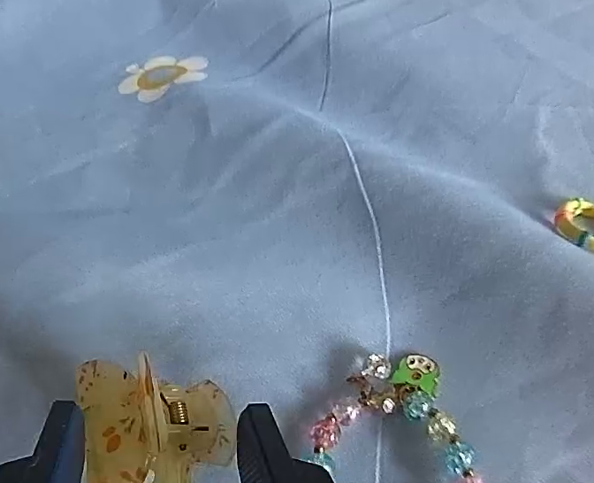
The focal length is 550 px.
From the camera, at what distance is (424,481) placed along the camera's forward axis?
0.410 ft

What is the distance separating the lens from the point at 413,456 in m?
0.130

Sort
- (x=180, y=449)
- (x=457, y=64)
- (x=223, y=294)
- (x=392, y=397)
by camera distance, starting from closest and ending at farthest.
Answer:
(x=180, y=449) < (x=392, y=397) < (x=223, y=294) < (x=457, y=64)

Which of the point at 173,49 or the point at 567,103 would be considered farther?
the point at 173,49

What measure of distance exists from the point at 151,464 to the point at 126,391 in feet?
0.063

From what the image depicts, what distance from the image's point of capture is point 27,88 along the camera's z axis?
0.276 m

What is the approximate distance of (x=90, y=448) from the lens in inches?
4.45

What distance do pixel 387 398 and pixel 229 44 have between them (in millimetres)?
193

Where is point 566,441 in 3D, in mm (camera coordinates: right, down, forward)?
(73, 48, 122)

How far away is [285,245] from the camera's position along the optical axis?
0.174 m

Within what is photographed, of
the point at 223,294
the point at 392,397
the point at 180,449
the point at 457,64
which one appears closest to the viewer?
the point at 180,449

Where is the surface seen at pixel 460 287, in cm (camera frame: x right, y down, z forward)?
(4.8, 1.2, 15.2)

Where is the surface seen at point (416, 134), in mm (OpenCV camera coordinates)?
(47, -41, 204)

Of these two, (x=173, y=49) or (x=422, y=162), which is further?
(x=173, y=49)

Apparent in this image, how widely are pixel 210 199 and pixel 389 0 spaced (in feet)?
0.472

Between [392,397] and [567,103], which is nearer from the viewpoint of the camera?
[392,397]

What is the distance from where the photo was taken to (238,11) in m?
0.265

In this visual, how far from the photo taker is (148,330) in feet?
0.536

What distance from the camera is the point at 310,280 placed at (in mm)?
165

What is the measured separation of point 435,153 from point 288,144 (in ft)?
0.179

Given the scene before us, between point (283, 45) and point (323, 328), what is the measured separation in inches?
5.94

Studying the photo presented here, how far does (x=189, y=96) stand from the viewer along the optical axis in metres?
0.234

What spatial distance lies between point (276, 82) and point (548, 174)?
0.401ft
